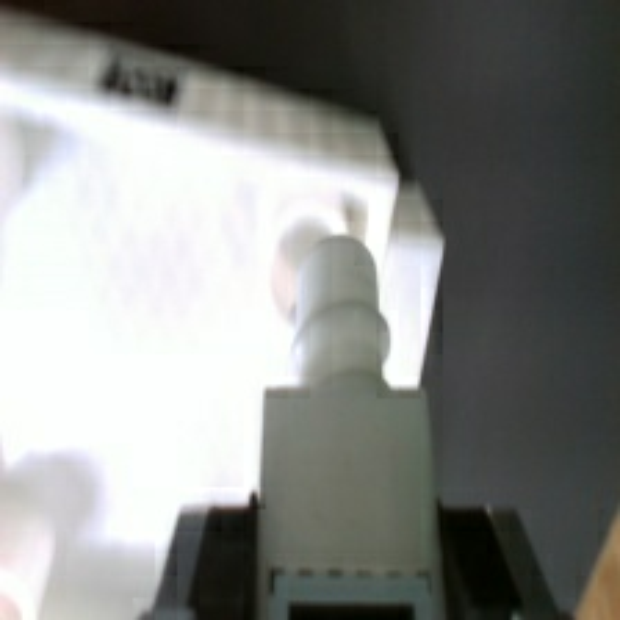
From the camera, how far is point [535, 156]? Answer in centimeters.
17.6 centimetres.

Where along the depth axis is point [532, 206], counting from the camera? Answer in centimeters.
18.3 centimetres.

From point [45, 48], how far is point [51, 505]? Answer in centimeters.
11.8 centimetres.

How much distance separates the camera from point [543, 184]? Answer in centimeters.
18.0 centimetres.

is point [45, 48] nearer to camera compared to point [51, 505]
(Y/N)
Y.

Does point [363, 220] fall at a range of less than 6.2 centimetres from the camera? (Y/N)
N.

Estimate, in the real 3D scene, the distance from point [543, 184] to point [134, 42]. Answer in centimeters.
16.0 centimetres.

